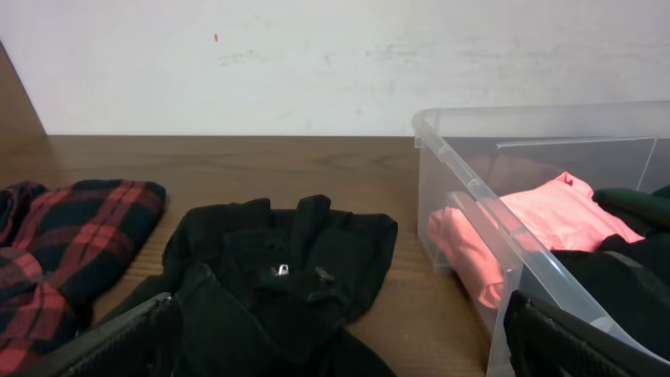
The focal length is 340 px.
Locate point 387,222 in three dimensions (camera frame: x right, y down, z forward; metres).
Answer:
(0.047, 0.031, 0.317)

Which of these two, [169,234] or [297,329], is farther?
[169,234]

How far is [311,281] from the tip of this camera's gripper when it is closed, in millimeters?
154

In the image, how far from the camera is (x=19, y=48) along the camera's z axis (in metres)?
0.539

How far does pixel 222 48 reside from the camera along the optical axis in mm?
536

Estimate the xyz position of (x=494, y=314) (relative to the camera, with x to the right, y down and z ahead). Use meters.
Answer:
(0.116, 0.092, 0.249)

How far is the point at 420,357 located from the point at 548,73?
0.515 metres

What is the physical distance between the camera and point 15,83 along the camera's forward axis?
558 millimetres

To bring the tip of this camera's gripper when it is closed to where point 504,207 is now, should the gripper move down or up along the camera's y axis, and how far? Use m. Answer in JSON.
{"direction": "up", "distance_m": 0.023}

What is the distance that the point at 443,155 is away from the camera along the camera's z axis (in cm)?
25.5

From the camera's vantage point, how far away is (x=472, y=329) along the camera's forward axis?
275mm

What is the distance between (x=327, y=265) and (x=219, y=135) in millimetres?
427

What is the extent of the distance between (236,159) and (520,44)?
0.479 m

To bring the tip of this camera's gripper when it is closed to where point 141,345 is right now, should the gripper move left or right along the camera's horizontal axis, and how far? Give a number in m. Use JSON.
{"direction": "left", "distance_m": 0.046}

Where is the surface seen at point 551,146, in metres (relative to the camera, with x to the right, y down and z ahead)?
(0.213, -0.043, 0.337)

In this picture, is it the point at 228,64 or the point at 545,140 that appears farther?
the point at 228,64

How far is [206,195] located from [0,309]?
22.6 centimetres

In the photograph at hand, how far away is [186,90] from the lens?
0.569 meters

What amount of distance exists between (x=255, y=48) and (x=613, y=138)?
19.06 inches

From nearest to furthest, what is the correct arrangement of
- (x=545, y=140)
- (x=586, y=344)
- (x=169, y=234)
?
1. (x=586, y=344)
2. (x=545, y=140)
3. (x=169, y=234)

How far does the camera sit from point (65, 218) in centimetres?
33.4

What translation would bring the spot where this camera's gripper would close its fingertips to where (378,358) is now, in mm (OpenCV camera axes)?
(27, 73, 118)

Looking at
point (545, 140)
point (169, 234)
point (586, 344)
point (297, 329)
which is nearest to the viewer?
point (586, 344)

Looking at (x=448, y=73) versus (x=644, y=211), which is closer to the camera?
(x=644, y=211)

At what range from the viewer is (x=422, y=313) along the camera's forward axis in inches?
11.32

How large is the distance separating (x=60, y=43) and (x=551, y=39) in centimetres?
77.3

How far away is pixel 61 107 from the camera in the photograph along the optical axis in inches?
23.12
